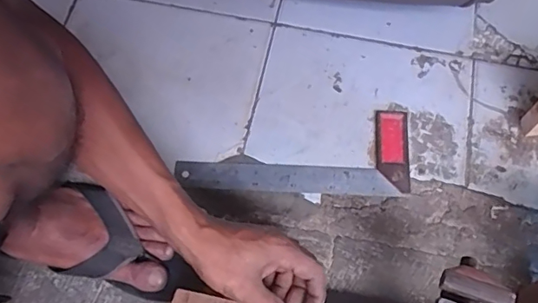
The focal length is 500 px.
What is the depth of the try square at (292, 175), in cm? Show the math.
Edges: (176, 162), (409, 162)
Real span ≈ 30.9 cm
Span in pixels = 409 - 176 = 233 px
Distance = focal length × real span / span in pixels = 500 × 30.9 / 233 = 66.3 cm
